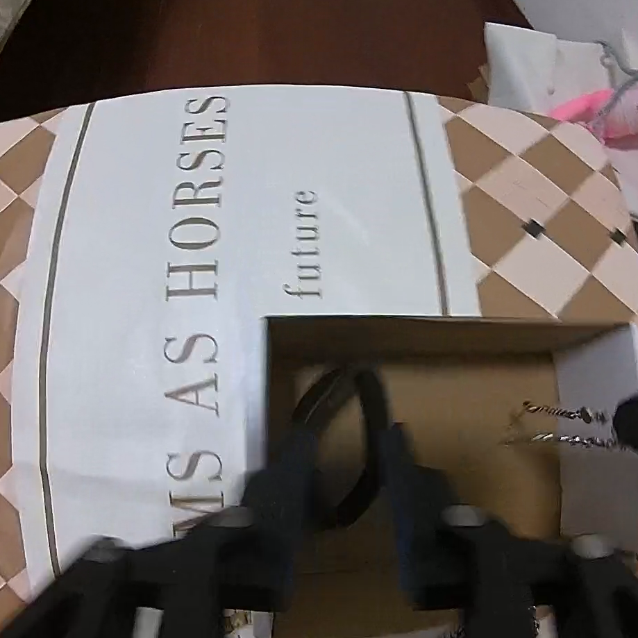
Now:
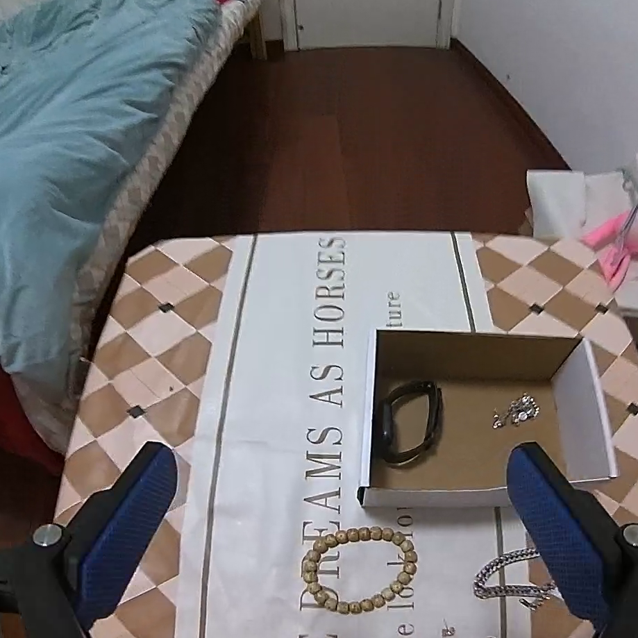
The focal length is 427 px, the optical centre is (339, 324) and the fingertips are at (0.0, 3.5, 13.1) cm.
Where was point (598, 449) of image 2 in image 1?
[629, 495]
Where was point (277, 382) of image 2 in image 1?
[114, 371]
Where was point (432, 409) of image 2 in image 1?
[370, 426]
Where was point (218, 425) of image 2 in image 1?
[39, 448]
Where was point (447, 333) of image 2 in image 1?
[395, 316]
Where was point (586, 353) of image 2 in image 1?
[633, 346]
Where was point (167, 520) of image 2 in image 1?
[8, 586]
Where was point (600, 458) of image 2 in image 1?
[629, 510]
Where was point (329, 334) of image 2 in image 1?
[193, 274]
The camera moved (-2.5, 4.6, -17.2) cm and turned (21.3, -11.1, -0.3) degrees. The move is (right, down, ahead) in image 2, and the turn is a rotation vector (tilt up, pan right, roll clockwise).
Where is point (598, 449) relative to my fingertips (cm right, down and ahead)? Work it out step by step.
Same point in image 1: (629, 495)
Lens distortion: too large to triangulate
Depth ≈ 26.1 cm
Right of the camera ≈ 18.9 cm
Down from the camera ≈ 9.1 cm
From the fingertips = (right, down, depth) − fingertips = (18.9, 9.1, 26.1) − (0.0, 3.5, 13.1) = (18.9, 5.6, 13.0) cm
Between the fingers? no
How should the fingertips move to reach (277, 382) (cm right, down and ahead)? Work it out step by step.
Same point in image 1: (114, 371)
Lens distortion: large, but it mostly cancels out here
Without the rotation = (114, 371) rotated by (-21.3, 11.1, 0.3) degrees = (192, 535)
Disparity in y = 535 − 382 = 153 px
Pixels from centre = 535 − 324 = 211 px
Depth = (focal length × move down − pixels from centre × move ahead) / disparity = (427 × 4.6 − 211 × (-17.2)) / 153 = (1964.2 − (-3629.2)) / 153 = 5593.4 / 153 = 36.6 cm
Right of the camera ≈ -5.4 cm
Down from the camera ≈ 5.1 cm
From the fingertips = (right, down, depth) − fingertips = (-5.4, 5.1, 36.6) − (0.0, 3.5, 13.1) = (-5.4, 1.6, 23.5) cm
Between the fingers? no
